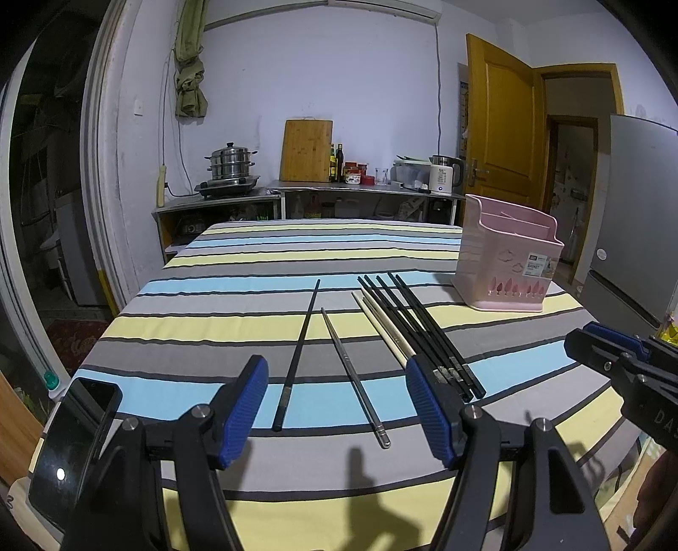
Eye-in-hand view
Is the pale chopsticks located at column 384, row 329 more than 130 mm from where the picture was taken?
Yep.
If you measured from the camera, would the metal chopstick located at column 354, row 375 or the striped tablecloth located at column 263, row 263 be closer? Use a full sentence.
In the comparison between the metal chopstick located at column 354, row 375 and the striped tablecloth located at column 263, row 263, the closer to the camera is the metal chopstick.
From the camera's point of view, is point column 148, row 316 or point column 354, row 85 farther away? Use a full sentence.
Comparing point column 148, row 316 and point column 354, row 85, the more distant object is point column 354, row 85.
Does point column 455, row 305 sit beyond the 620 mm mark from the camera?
Nope.
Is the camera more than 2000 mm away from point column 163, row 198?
Nope.
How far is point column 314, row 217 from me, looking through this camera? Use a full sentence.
From the lens, point column 314, row 217 is about 1598 mm away.
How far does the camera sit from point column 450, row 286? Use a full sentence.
The estimated depth of point column 450, row 286 from the camera is 365 mm.
